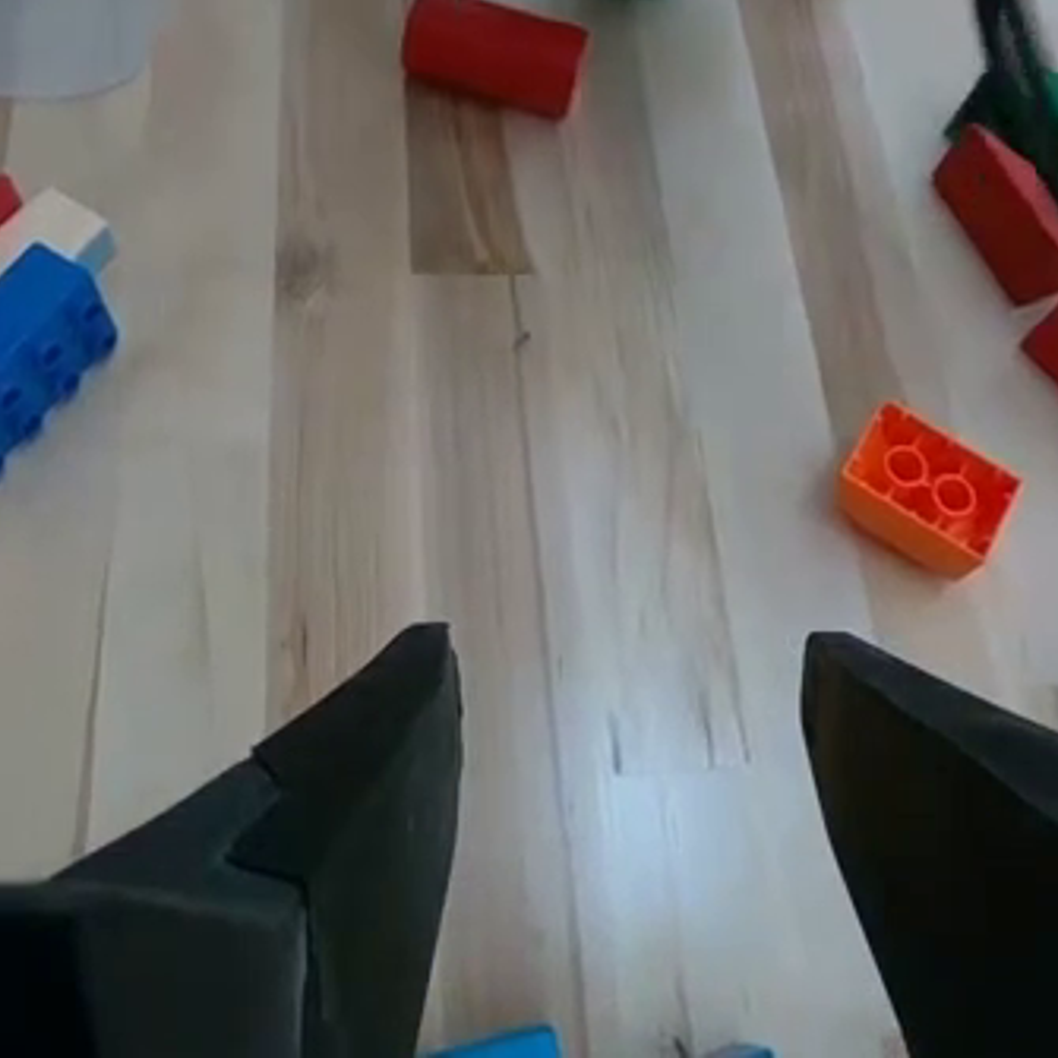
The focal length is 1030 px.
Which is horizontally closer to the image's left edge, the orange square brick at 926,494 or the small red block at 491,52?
The small red block.
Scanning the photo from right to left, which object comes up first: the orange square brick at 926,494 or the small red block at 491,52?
The orange square brick.
